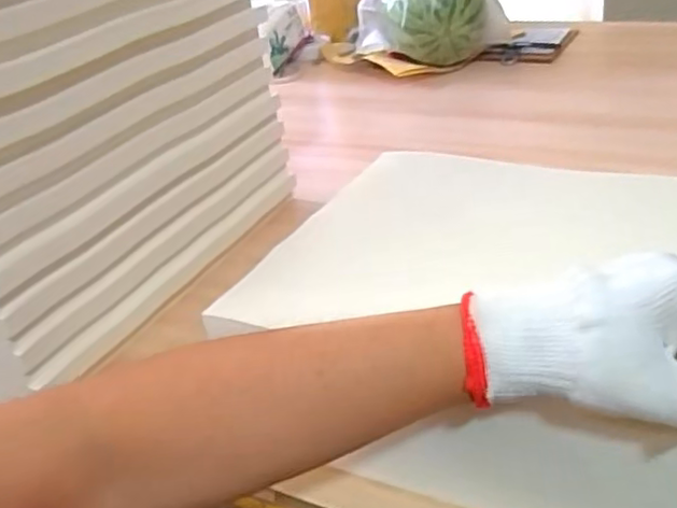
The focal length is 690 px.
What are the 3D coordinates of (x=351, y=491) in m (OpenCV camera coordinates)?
(0.010, 0.147, 0.440)

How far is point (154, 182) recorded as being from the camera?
0.607 meters

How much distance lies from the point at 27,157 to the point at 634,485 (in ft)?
1.415

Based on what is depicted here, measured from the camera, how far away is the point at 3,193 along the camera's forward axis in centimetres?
47.7

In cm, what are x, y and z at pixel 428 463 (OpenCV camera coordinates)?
(5.6, 12.4, 41.3)

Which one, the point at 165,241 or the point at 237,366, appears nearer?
the point at 237,366

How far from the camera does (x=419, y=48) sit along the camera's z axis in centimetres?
110.3

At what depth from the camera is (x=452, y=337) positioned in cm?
32.1

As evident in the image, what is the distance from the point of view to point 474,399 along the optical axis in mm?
327

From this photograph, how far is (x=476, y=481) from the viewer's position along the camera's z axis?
1.325 ft

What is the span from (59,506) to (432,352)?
17.0 cm

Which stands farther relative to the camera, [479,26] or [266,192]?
[479,26]

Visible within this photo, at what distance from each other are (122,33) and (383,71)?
2.229 ft

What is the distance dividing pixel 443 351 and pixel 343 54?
3.243 feet

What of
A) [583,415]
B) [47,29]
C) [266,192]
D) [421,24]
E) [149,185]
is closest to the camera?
[583,415]

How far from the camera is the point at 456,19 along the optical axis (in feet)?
3.568

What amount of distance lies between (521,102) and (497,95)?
5.4 centimetres

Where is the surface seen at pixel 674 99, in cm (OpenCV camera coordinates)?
(47.4, -21.8, 91.8)

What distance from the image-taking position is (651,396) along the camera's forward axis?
288 millimetres

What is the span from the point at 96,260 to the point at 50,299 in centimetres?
5.0

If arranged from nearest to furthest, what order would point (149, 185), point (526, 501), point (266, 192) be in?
point (526, 501)
point (149, 185)
point (266, 192)

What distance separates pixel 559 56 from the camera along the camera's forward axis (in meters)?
1.138

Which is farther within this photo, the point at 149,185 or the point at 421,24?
the point at 421,24
